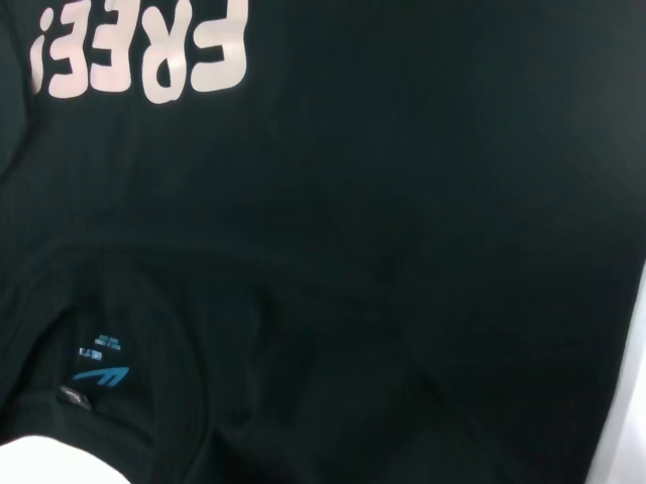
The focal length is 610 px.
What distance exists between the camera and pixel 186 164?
0.955 ft

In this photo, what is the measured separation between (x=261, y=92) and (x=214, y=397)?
0.450 ft

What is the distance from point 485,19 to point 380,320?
0.371 feet

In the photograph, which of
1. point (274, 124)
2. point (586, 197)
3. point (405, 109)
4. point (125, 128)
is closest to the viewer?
point (586, 197)

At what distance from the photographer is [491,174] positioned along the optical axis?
209 mm

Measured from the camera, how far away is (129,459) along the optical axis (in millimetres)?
303

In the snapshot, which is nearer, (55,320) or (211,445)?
(211,445)

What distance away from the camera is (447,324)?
8.50 inches

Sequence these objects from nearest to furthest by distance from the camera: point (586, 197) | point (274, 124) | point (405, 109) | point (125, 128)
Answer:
1. point (586, 197)
2. point (405, 109)
3. point (274, 124)
4. point (125, 128)

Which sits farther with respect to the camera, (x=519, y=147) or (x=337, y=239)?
(x=337, y=239)

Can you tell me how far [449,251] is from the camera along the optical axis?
0.22 m

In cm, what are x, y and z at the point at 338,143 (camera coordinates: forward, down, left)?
(24.4, -4.0, -0.4)

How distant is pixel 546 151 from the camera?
19.9cm

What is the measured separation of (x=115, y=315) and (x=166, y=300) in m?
0.04

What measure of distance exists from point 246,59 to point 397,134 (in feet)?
0.28

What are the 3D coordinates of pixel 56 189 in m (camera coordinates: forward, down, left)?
(0.347, -0.031, 0.154)

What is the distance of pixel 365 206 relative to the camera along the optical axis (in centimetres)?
23.6

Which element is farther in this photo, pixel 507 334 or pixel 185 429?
pixel 185 429

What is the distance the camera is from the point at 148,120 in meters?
0.31

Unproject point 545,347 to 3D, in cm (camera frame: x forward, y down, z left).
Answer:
(19.8, 3.3, -6.9)

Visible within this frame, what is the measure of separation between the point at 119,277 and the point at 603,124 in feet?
0.77

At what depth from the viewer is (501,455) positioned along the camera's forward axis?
0.20 m

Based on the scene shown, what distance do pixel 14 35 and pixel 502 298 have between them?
1.107ft
